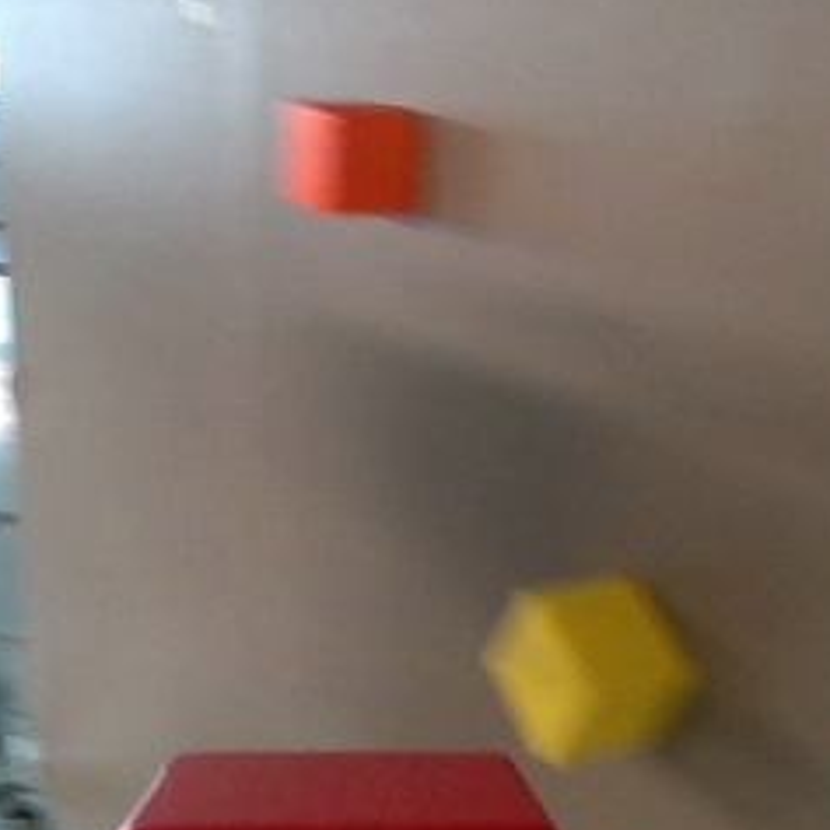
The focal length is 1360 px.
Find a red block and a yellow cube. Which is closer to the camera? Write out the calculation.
Red block: pixel (348, 155), depth ≈ 64.2 cm
Yellow cube: pixel (590, 663), depth ≈ 50.2 cm
Compare the depths: 50.2 < 64.2
Closer: yellow cube
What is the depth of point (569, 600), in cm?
52.4
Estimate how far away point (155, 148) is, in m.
1.014
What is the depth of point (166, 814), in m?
0.153
